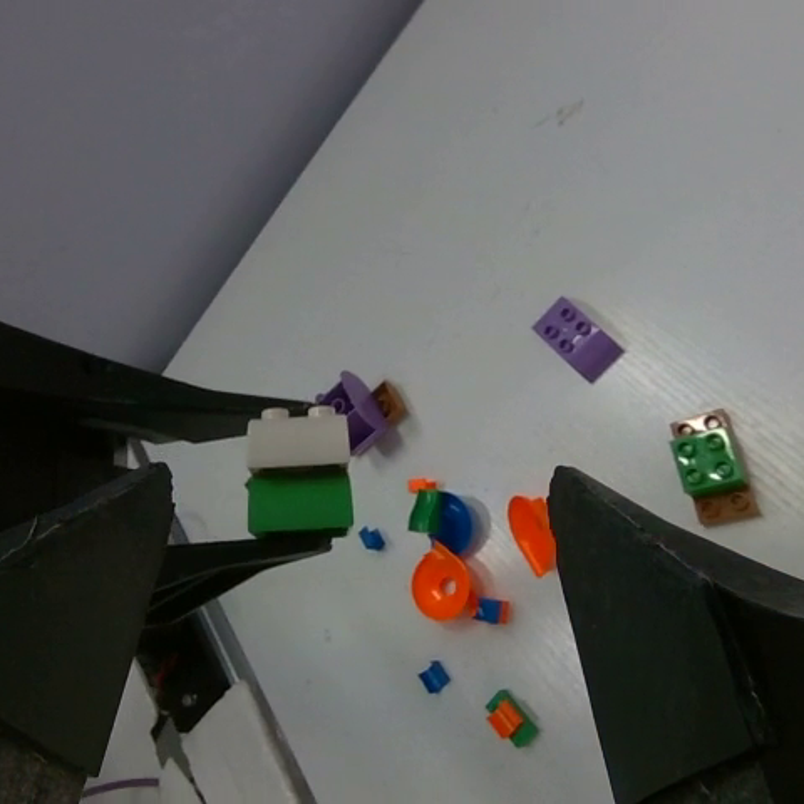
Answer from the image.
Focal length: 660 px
How far is the fingertip position from the orange dishes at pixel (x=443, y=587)?
Approx. 34.0 cm

